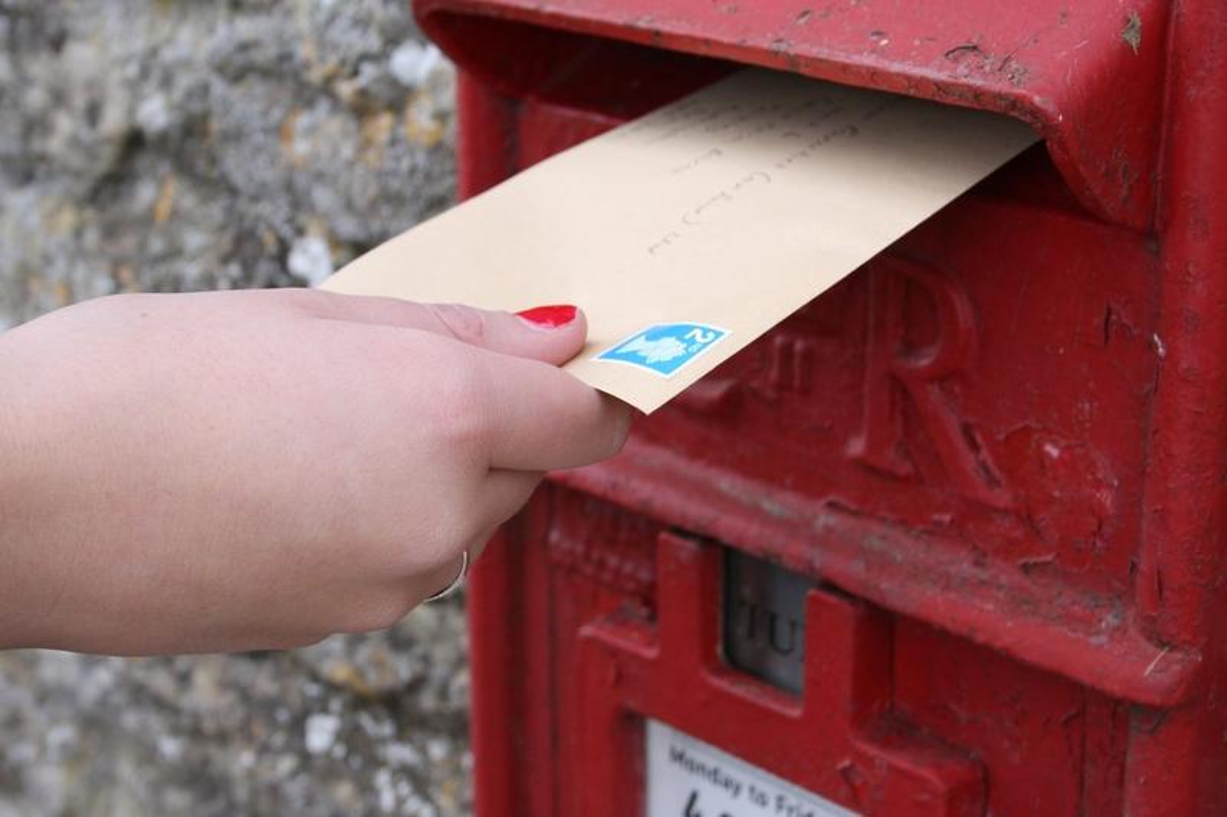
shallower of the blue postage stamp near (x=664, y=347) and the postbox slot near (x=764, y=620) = The blue postage stamp
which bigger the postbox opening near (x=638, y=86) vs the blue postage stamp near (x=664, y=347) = The postbox opening
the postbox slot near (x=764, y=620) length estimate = 0.036 m
